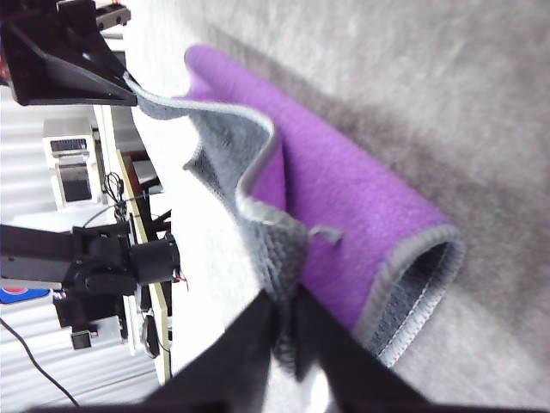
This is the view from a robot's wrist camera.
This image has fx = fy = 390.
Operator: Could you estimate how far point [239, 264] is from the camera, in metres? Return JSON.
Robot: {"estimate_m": 0.308}
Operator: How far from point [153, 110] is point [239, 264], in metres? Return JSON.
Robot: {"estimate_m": 0.131}
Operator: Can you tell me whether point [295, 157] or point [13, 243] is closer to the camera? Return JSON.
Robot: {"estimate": "point [295, 157]"}
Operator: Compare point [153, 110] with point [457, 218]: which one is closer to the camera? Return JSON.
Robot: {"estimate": "point [457, 218]"}
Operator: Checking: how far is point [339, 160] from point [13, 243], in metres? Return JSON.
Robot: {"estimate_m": 0.444}
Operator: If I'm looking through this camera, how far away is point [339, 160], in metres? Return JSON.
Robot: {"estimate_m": 0.141}
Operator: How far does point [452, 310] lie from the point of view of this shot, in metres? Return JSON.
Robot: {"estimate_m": 0.124}
